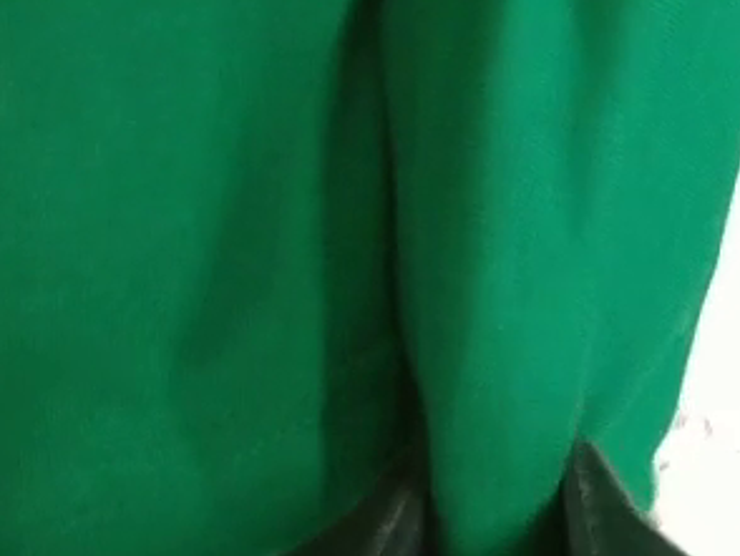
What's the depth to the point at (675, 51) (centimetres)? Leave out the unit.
13.0
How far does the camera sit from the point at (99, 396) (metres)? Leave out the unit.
0.133
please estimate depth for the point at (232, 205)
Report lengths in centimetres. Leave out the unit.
13.9
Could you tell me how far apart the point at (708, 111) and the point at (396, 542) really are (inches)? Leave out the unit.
3.0
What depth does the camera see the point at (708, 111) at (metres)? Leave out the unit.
0.138
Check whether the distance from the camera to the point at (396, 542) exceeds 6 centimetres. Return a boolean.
true
